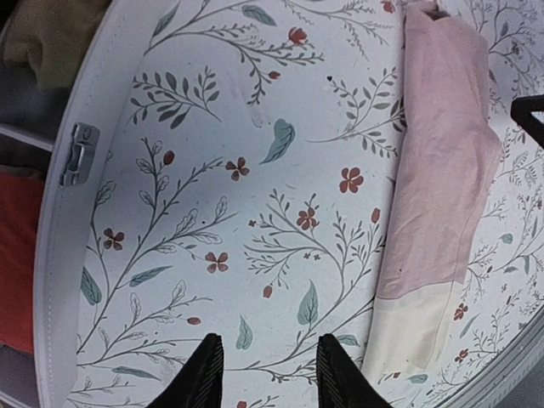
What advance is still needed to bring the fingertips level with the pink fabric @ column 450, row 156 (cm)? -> 11.0 centimetres.
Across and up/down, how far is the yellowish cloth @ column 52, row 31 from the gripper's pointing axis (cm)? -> Left 9.2 centimetres; up 11.5 centimetres.
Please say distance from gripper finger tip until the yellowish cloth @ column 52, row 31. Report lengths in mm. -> 154 millimetres.
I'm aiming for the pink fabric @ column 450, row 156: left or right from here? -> Right.
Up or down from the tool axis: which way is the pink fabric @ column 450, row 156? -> Up.
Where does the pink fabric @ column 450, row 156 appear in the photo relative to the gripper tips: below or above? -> Above.
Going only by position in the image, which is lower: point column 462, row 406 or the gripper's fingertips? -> Point column 462, row 406.
